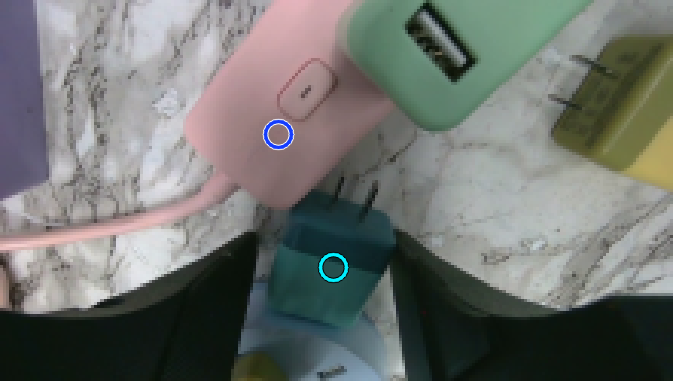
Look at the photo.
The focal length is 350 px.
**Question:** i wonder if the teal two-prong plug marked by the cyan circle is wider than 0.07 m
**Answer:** no

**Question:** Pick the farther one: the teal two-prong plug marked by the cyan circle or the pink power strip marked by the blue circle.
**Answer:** the teal two-prong plug

